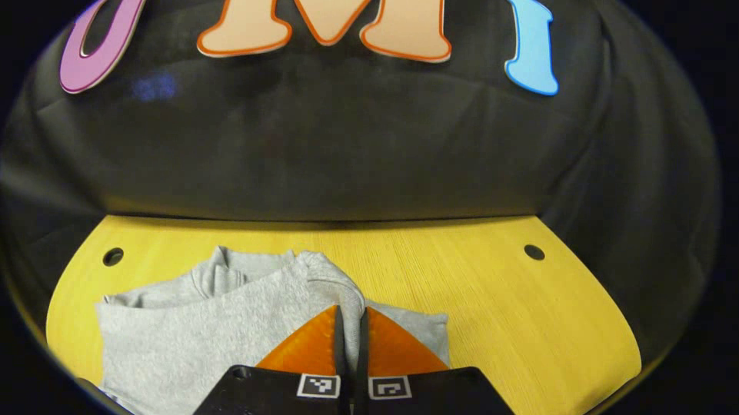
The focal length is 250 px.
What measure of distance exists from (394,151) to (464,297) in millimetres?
265

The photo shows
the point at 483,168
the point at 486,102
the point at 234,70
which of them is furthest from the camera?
the point at 483,168

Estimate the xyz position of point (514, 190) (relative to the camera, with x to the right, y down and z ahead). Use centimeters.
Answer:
(30.6, -4.0, 45.5)

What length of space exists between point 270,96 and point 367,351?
1.057 ft

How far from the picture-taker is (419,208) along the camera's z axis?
1.388 ft

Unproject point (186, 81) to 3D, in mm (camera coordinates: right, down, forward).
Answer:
(-237, -190, 214)

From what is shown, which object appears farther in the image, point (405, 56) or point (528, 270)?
point (528, 270)

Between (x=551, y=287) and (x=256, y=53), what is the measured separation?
0.620 metres

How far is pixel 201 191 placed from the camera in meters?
0.328

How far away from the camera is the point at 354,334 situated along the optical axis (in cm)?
10.8

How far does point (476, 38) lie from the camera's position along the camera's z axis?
0.264 meters

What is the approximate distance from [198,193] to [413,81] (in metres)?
0.381

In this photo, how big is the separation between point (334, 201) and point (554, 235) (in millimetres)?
523

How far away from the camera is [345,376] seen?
0.241 ft

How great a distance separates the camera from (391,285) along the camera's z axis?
0.324 metres

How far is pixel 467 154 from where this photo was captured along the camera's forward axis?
0.380 m

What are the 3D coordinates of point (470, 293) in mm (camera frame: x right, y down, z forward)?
(150, 145, 323)

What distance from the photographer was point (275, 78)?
10.11 inches

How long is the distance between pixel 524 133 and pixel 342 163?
346 millimetres

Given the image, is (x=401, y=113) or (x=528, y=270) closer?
(x=401, y=113)

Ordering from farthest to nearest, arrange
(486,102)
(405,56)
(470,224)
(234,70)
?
(470,224)
(486,102)
(405,56)
(234,70)

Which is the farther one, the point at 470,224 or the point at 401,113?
the point at 470,224

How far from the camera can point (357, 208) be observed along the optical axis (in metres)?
0.400
